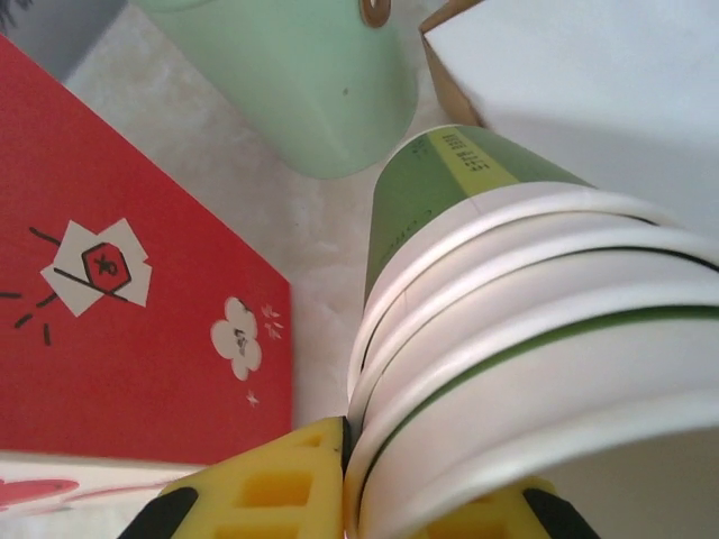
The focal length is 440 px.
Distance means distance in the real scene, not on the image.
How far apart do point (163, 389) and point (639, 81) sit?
228 millimetres

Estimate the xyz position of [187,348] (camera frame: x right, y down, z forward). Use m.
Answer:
(-0.061, 0.026, 0.156)

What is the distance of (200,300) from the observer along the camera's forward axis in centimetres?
17.0

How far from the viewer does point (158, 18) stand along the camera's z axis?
0.573 ft

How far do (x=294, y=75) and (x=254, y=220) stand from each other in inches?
4.53

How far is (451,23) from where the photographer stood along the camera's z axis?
0.742ft

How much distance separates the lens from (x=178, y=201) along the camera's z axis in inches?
6.60

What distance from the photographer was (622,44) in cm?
19.9

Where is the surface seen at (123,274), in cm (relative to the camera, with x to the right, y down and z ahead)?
(-7.2, 0.0, 13.4)

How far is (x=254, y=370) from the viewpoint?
19.9cm

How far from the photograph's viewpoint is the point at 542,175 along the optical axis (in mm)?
103

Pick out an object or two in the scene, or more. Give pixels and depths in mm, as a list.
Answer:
- pale green cup (302, 79): 204 mm
- nested paper cups (449, 190): 105 mm

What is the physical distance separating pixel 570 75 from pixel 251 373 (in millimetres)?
199

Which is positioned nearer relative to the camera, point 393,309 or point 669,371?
point 669,371

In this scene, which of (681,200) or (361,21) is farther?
(361,21)

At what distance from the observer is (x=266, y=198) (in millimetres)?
296

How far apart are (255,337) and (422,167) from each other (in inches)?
4.60

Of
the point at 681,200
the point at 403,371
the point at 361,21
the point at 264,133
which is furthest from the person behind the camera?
the point at 264,133
